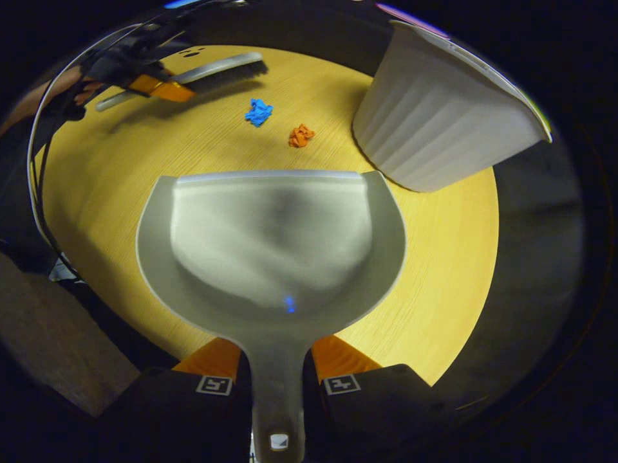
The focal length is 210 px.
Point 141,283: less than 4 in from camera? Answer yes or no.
No.
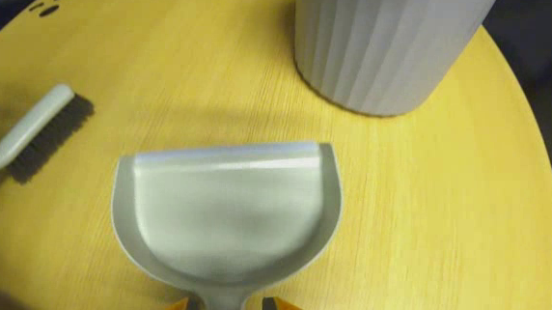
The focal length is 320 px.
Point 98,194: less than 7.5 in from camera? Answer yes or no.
No.
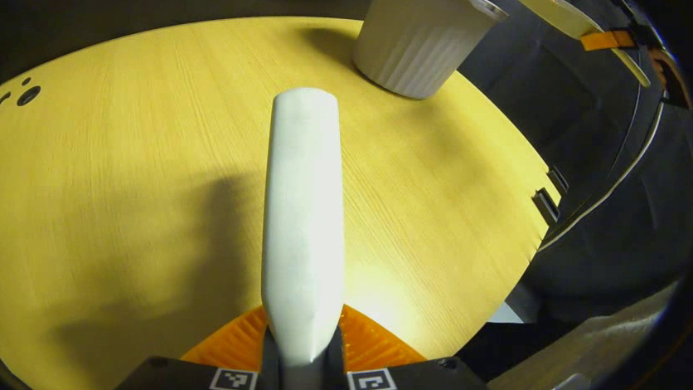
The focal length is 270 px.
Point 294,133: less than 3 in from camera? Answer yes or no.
No.
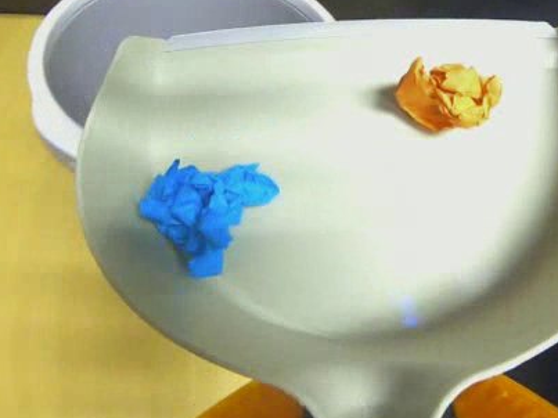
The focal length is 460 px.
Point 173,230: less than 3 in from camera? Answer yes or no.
No.
